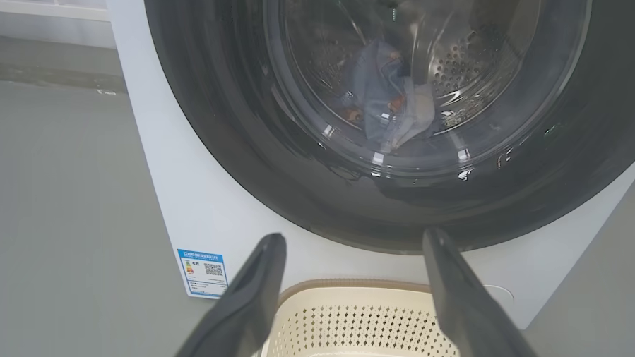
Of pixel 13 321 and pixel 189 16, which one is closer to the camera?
pixel 189 16

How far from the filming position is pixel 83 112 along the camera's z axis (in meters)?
0.98

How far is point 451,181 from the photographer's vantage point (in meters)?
0.36

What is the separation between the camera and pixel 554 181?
317 millimetres

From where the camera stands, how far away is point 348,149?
39.3cm

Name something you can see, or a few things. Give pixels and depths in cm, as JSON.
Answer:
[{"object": "clothes", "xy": [393, 109], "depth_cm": 42.8}]

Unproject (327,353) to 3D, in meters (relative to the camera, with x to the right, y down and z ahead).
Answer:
(0.016, 0.268, 0.521)

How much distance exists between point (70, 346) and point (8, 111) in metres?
0.75

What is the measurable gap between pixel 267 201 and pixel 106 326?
36.5 cm

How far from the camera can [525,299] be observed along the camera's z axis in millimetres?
486

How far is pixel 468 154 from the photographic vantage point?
1.219ft

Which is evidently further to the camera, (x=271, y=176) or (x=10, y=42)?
(x=10, y=42)

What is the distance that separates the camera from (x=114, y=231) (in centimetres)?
70.8

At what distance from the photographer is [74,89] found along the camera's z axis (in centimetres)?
105.8

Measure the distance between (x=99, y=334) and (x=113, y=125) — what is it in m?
0.59

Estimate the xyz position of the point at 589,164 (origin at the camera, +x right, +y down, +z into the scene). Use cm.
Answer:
(26.3, -1.3, 29.8)

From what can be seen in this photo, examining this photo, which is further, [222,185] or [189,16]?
[222,185]

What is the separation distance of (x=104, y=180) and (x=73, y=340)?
38.0 centimetres
